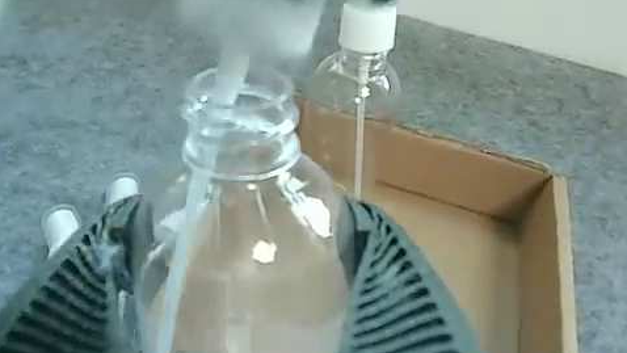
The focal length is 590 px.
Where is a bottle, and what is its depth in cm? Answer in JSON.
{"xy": [356, 85], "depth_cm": 25.1}
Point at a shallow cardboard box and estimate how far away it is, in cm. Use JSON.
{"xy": [487, 213], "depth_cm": 31.6}
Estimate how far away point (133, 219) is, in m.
0.11
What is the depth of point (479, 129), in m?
0.38
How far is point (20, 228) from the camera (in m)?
0.29
